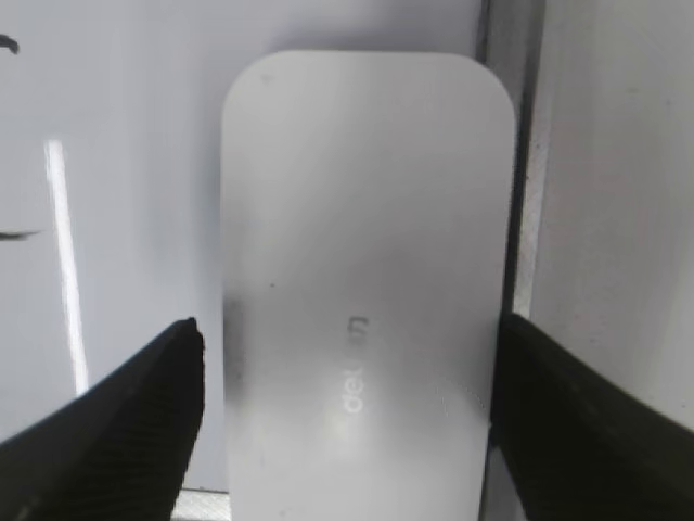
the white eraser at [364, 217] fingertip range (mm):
32
